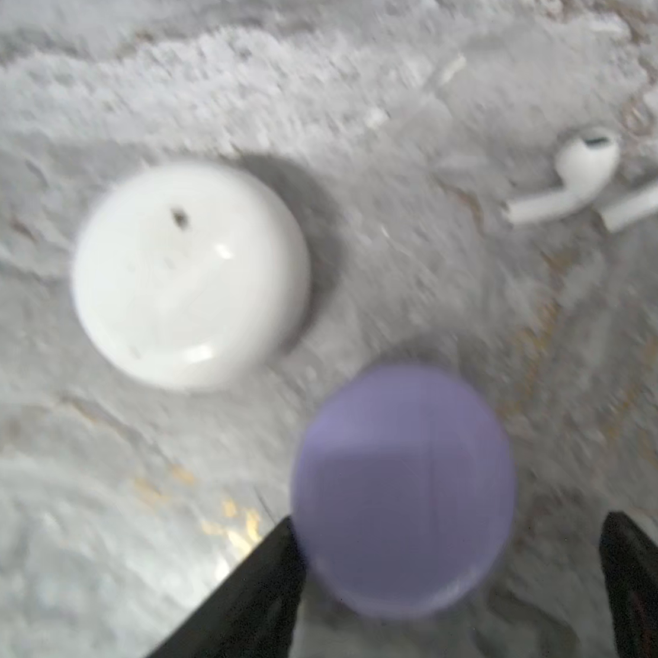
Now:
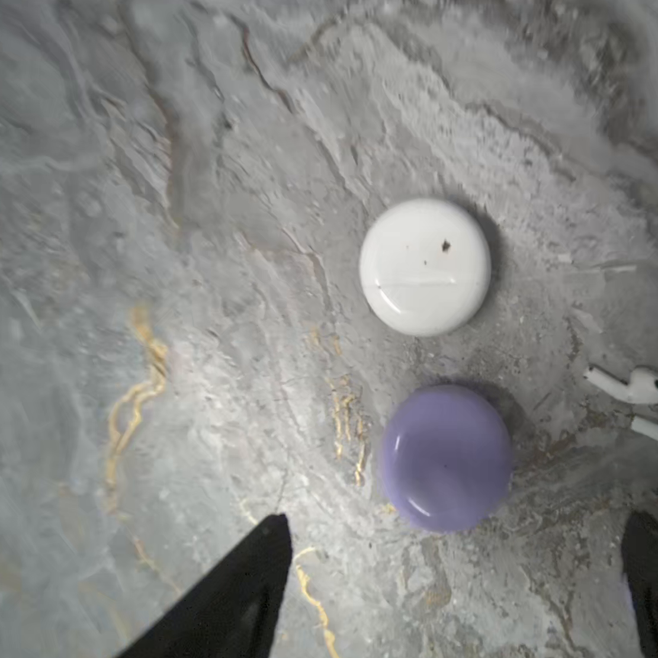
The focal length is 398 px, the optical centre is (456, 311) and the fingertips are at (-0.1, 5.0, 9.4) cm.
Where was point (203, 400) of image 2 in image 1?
out of view
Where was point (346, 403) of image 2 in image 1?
[253, 531]
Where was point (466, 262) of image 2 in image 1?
[225, 214]
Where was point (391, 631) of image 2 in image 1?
out of view
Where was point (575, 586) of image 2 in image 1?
out of view
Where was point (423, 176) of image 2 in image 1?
[128, 179]
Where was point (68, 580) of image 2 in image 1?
out of view
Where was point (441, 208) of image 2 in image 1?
[144, 182]
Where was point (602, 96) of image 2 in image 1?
out of view
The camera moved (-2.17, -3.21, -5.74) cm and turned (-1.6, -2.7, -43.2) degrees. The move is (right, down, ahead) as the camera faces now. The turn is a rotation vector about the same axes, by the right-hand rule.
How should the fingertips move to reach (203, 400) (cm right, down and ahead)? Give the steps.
In image 1: out of view, so can't triangulate
Depth ≈ 15.6 cm
Right of the camera ≈ -9.9 cm
Down from the camera ≈ 3.3 cm
Offset = (right, down, depth) - fingertips = (-9.9, 3.3, 15.6) - (-0.1, 5.0, 9.4) = (-9.8, -1.7, 6.2) cm
Would the fingertips close on that exact spot? no
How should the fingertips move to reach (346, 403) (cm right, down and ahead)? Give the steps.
In image 1: (253, 531)
Lens distortion: small
With the camera's turn undone = (253, 531) rotated by (1.6, 2.7, 43.2) degrees = (189, 328)
Shift in x = 189 - 346 = -157 px
Pixels from centre = 189 - 456 = -267 px
Depth = (focal length · move right - pixels from centre · move ahead) / shift = (398 · (-2.17) - (-267) · (-5.74)) / (-157) = (-863.66 - 1532.58) / (-157) = -2396.24 / (-157) = 15.3 cm
Right of the camera ≈ -4.2 cm
Down from the camera ≈ 3.3 cm
Offset = (right, down, depth) - fingertips = (-4.2, 3.3, 15.3) - (-0.1, 5.0, 9.4) = (-4.1, -1.7, 5.9) cm
Would the fingertips close on that exact spot? no
